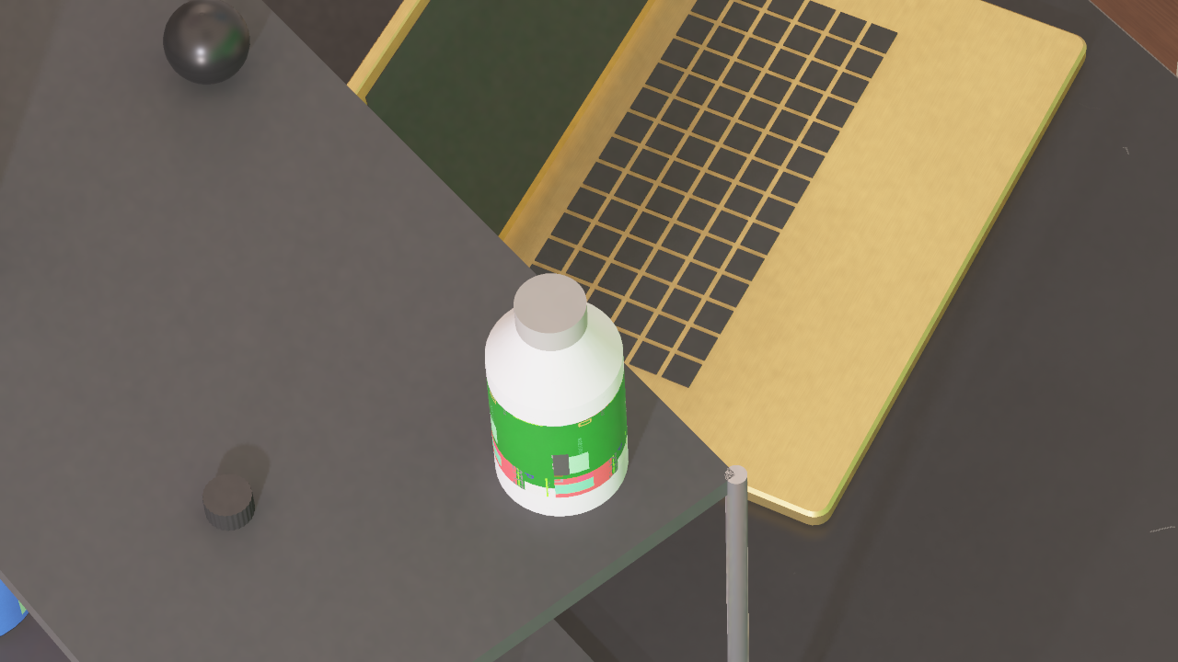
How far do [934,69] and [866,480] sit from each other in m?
0.265

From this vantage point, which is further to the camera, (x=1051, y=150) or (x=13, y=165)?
(x=1051, y=150)

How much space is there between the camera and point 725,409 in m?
2.212

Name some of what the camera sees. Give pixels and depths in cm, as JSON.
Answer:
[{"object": "laptop", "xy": [738, 188], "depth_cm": 229.2}, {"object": "bottle", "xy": [557, 399], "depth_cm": 174.2}]

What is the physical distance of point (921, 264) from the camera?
2260mm

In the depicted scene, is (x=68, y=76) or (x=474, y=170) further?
(x=474, y=170)

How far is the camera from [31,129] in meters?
1.940

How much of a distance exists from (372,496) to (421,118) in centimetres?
36.9

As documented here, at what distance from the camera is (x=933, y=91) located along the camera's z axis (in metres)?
2.326

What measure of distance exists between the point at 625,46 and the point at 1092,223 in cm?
27.9

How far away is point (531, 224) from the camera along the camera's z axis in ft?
7.494

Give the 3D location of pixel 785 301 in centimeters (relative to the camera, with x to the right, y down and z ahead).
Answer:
(10.5, -1.6, 225.0)

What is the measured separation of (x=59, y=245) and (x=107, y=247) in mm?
22

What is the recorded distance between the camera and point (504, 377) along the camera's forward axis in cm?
174.7

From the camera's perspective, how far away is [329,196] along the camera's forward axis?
191.2 cm

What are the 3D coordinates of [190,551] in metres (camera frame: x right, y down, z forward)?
(-0.171, 0.094, 1.808)

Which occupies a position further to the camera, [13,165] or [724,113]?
[724,113]

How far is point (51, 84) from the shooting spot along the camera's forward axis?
6.411ft
